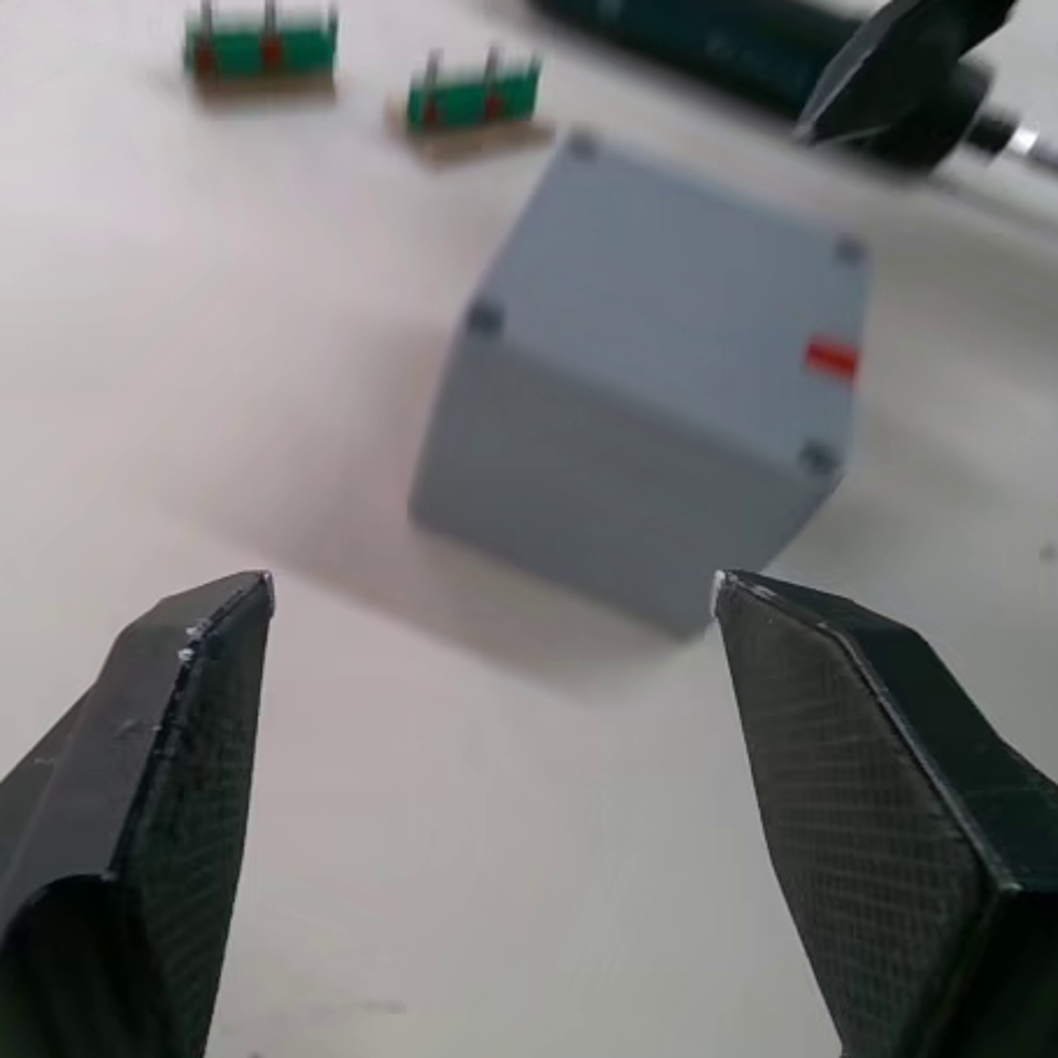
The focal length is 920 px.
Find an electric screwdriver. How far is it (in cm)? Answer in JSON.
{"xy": [756, 40], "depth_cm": 32.4}
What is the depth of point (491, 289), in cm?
16.7
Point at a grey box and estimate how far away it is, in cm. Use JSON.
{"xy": [642, 426], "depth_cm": 15.8}
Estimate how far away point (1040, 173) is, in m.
0.364
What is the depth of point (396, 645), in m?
0.185
